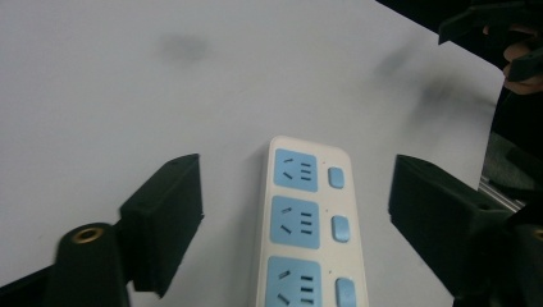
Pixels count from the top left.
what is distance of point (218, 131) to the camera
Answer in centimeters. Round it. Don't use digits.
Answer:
Twenty-six centimetres.
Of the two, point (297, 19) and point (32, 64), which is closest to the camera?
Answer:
Point (32, 64).
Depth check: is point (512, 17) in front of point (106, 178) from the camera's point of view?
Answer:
No.
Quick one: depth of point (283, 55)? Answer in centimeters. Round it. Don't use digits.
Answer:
Thirty-four centimetres.
